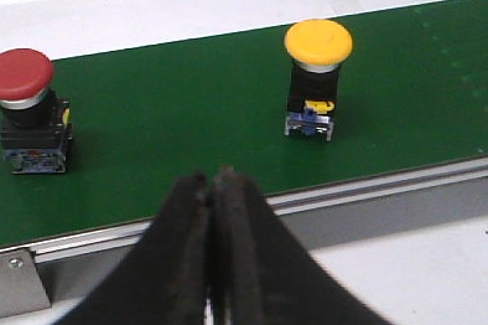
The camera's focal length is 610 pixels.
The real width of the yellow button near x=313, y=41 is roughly 3.7 cm.
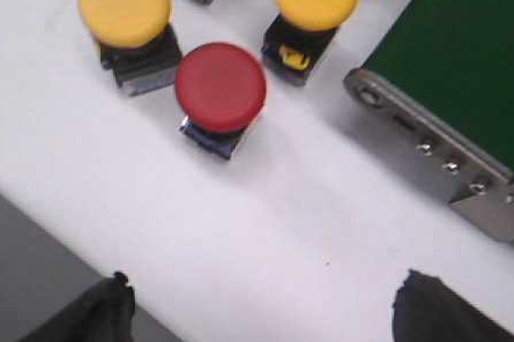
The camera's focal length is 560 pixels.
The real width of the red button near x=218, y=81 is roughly 3.7 cm.
